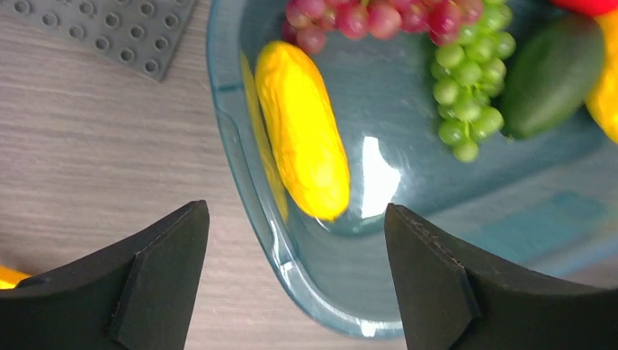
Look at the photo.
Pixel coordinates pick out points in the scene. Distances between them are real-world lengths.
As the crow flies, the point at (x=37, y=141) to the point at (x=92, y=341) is 23.8 cm.
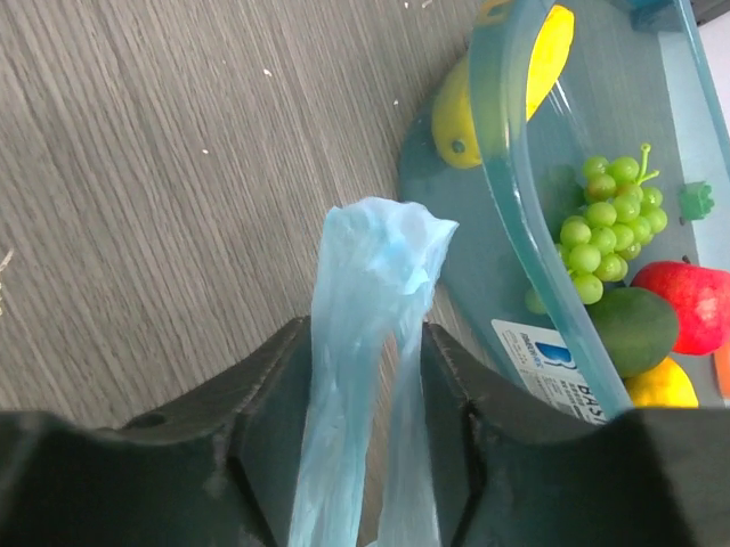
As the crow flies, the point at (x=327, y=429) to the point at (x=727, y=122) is 57.9 cm.
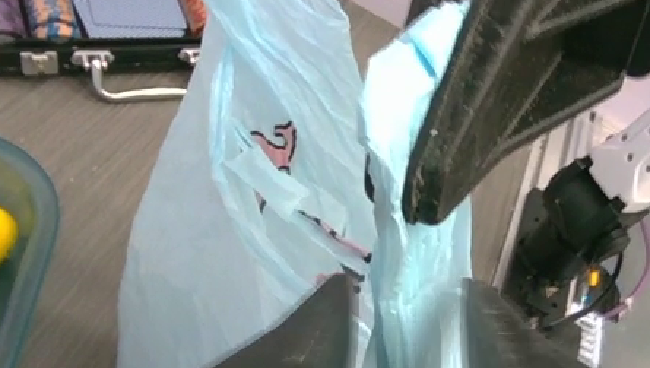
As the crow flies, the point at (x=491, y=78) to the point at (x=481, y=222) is 59.5 cm.
